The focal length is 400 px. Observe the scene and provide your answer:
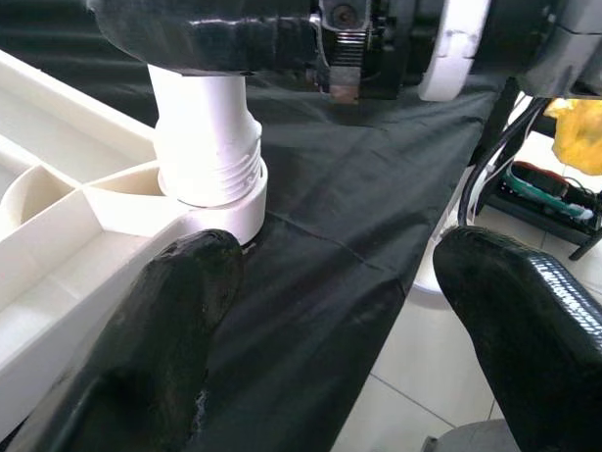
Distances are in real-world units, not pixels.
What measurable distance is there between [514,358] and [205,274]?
6.0cm

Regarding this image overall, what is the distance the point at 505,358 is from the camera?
72mm

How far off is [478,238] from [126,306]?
68mm

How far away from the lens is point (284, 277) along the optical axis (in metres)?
0.25

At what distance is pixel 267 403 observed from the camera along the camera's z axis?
0.20 metres

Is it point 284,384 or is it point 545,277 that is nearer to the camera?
point 545,277

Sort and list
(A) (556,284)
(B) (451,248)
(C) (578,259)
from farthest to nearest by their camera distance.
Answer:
(C) (578,259) → (B) (451,248) → (A) (556,284)

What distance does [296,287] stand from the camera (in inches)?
9.84

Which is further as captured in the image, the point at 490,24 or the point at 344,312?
the point at 344,312

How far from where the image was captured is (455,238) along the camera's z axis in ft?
0.29

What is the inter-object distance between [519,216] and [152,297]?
985mm

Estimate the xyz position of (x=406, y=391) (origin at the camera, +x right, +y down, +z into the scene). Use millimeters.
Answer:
(226, 355, 848)

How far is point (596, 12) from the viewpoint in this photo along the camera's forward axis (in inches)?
3.46

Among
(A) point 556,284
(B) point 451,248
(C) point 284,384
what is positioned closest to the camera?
(A) point 556,284

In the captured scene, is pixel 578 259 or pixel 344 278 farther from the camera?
pixel 578 259

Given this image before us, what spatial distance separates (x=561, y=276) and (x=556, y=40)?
0.213 feet

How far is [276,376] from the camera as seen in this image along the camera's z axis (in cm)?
21.0

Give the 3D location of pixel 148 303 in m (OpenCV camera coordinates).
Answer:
(-0.025, 0.013, 0.065)

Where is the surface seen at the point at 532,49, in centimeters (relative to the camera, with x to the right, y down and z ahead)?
(5.9, -4.5, 10.0)

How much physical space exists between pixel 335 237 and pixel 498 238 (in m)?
0.20

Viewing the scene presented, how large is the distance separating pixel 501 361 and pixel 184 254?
0.208 ft

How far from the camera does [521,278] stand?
6.8 cm

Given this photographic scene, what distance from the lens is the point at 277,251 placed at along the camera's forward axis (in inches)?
10.58
